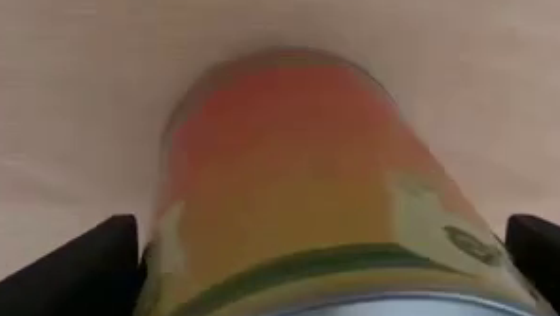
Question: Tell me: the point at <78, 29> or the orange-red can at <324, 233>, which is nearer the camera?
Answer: orange-red can at <324, 233>

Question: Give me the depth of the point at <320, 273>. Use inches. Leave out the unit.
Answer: 2.8

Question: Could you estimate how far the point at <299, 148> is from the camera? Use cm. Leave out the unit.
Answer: 10.4

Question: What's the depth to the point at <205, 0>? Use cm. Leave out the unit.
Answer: 15.1

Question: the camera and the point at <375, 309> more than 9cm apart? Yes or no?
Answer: No

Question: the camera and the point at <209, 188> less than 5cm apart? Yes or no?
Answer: No

